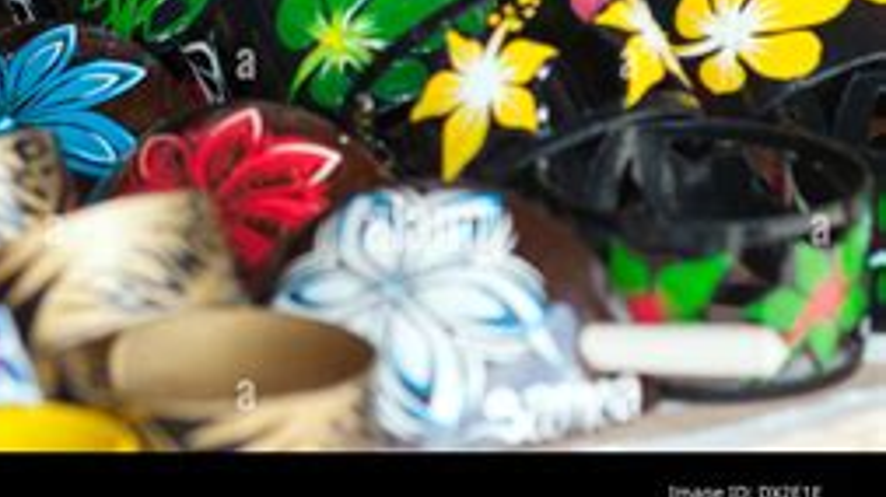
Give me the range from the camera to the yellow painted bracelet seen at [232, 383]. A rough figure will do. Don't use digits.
thirty-nine inches

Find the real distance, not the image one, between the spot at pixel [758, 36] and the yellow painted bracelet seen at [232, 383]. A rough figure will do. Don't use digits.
seven inches

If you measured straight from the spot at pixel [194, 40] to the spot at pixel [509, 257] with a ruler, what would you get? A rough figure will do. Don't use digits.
six inches

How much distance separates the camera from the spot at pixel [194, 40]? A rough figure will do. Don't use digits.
forty-five inches

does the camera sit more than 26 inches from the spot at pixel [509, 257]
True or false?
true

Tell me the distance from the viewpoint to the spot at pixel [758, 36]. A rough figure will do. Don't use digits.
forty-four inches

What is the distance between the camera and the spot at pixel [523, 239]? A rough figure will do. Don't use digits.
forty-one inches

